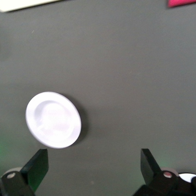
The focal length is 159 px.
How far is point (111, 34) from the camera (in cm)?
47.7
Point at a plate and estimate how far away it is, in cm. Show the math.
Position in the image: (53, 118)
Opposite edges: (31, 98), (75, 141)
Span in pixels = √((75 − 31)² + (141 − 98)²) = 62 px
Real span ≈ 22.0 cm
Depth = focal length × real span ÷ span in pixels = 159 × 22.0 ÷ 62 = 56.4 cm
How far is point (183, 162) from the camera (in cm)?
53.9
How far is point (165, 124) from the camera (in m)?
0.517
